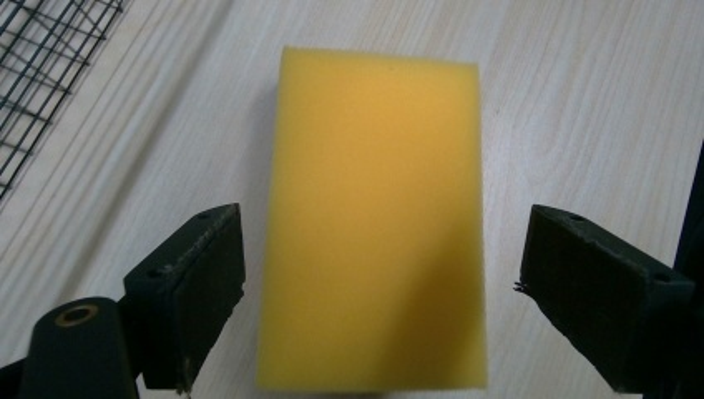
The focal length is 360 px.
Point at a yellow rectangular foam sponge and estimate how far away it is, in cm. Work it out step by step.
Position in the image: (372, 326)
Opposite edges: (269, 220), (480, 220)
Size in the image = 480 - 269 = 211 px
Physical size ≈ 6.7 cm
Distance from the camera = focal length × physical size / size in the image = 360 × 6.7 / 211 = 11.4 cm
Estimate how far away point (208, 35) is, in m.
0.148
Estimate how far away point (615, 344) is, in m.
0.068
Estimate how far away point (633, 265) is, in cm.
6.5
